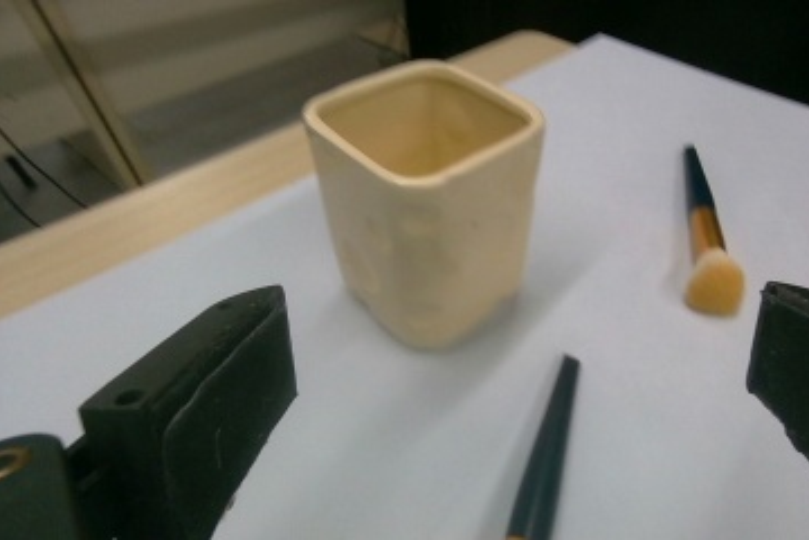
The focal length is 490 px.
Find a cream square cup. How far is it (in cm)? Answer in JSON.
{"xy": [428, 138], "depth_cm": 25.9}
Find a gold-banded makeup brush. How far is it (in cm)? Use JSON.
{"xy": [715, 284], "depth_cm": 26.8}
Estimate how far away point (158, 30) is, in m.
1.164
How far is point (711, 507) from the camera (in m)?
0.205
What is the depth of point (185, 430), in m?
0.061
